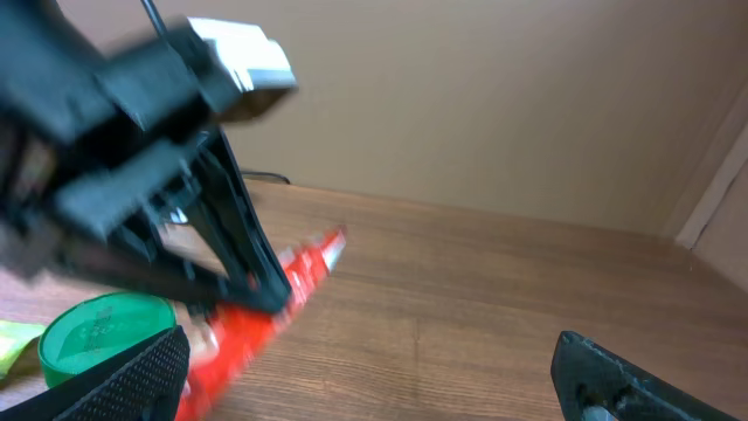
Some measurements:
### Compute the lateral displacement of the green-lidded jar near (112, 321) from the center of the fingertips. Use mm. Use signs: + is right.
-151

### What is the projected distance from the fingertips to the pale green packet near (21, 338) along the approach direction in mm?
133

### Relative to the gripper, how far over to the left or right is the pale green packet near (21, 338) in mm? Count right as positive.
-251

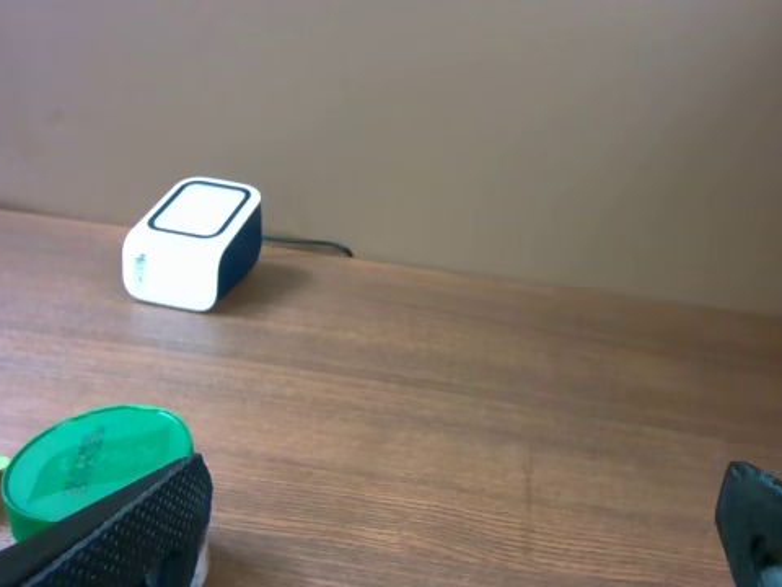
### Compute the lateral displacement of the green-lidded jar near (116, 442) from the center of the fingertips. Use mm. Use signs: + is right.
-148

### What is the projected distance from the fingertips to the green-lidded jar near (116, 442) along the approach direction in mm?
102

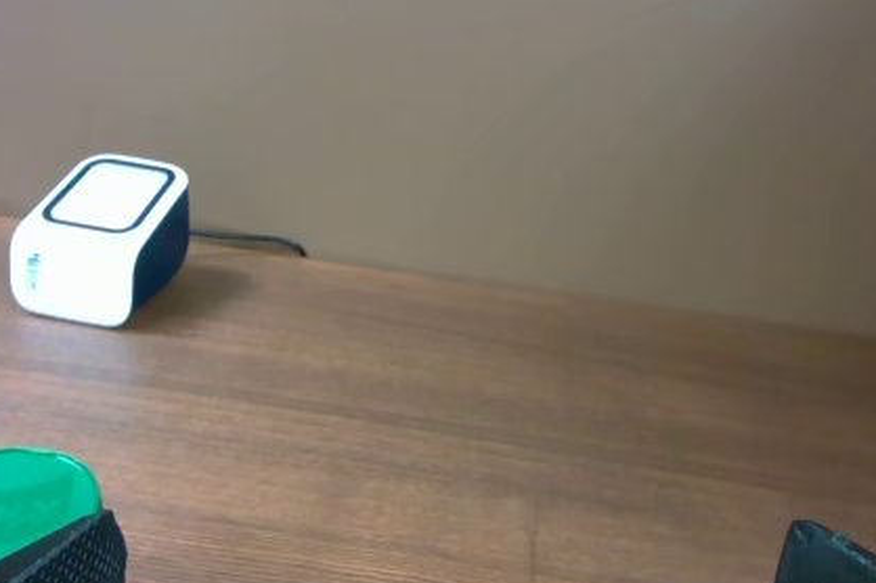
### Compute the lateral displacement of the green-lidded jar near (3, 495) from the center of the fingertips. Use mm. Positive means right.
-148

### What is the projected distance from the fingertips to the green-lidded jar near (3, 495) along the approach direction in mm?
102

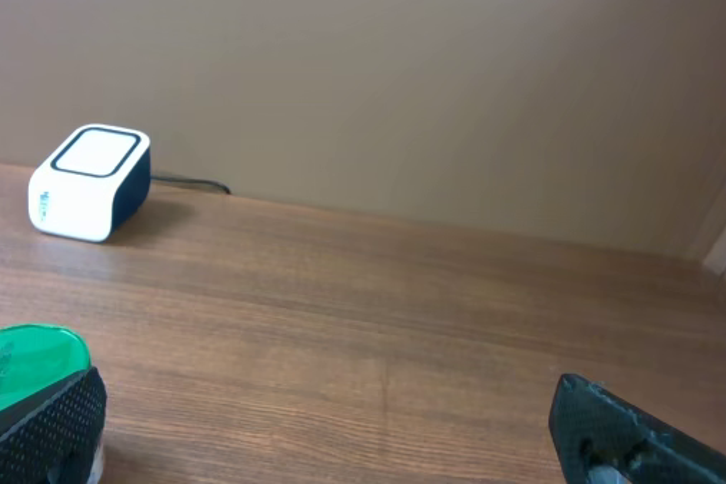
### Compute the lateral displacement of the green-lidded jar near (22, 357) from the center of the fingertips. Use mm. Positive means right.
-148

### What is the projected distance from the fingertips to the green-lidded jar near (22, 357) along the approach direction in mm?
102

